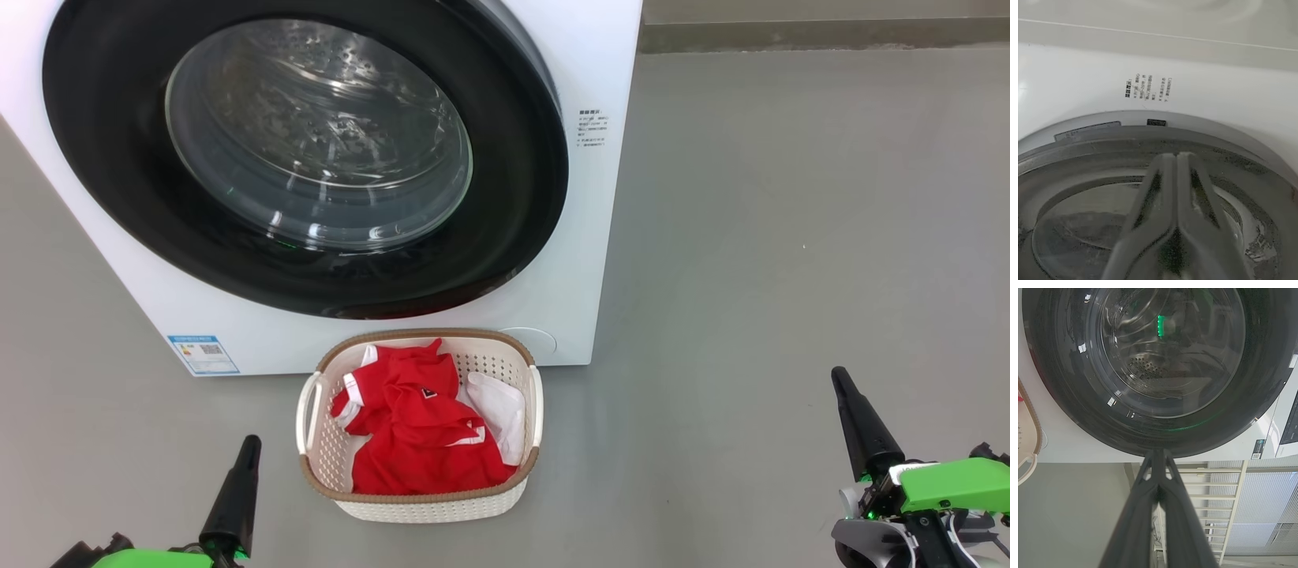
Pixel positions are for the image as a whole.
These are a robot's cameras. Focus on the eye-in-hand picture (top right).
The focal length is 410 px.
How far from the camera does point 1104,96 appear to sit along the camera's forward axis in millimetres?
412

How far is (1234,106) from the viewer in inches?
16.69

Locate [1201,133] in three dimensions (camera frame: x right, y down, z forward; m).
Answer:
(0.044, -0.006, 0.424)

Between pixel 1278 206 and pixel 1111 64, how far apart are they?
9.64 inches

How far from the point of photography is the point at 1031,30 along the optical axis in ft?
1.364

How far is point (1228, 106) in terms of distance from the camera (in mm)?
423

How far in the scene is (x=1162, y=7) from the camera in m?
0.494

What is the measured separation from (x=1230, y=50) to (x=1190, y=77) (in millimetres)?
58

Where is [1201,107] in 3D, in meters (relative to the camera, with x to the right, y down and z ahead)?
(0.044, -0.033, 0.422)

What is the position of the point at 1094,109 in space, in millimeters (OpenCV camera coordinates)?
(-66, -31, 421)

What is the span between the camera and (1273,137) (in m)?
0.446

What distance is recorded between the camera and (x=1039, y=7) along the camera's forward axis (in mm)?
460

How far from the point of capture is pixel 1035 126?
1.423ft

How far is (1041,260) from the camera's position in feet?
1.824
